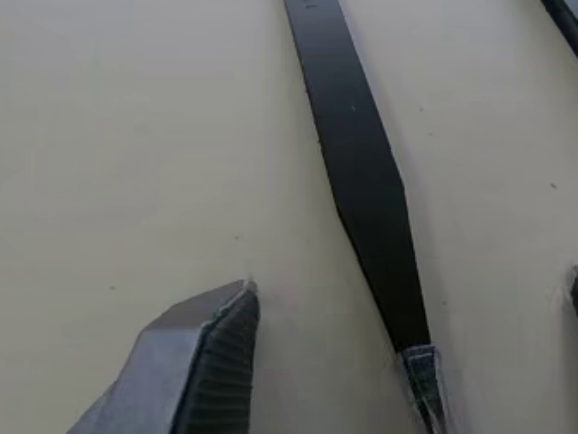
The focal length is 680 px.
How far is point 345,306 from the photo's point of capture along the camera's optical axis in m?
0.104

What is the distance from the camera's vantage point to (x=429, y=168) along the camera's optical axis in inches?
4.56

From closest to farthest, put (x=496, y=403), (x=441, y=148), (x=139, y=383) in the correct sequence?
(x=139, y=383), (x=496, y=403), (x=441, y=148)

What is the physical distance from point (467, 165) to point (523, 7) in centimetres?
4.4

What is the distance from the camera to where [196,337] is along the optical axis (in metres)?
0.077

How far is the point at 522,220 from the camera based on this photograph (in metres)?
0.108

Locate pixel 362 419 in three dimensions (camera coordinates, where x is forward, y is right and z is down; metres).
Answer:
(0.094, 0.010, 0.029)

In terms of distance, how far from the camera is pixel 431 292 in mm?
103

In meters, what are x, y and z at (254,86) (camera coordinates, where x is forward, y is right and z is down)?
(0.133, -0.006, -0.025)

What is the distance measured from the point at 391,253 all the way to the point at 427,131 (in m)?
0.029

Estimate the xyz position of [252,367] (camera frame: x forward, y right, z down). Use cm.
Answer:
(10.1, -0.5, 2.2)

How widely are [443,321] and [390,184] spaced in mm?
24

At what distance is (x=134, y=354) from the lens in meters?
0.075

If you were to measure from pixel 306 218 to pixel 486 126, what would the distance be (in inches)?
1.46

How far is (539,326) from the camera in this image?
0.098 meters

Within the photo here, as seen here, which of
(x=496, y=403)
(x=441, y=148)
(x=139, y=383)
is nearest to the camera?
(x=139, y=383)

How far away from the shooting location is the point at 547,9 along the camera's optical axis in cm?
13.6

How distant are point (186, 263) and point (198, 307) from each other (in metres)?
0.021

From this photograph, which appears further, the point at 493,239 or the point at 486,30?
the point at 486,30

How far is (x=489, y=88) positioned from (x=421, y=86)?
0.013m

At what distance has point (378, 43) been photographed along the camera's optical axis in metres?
0.134

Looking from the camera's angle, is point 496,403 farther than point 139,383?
Yes

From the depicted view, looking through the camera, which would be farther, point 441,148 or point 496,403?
point 441,148
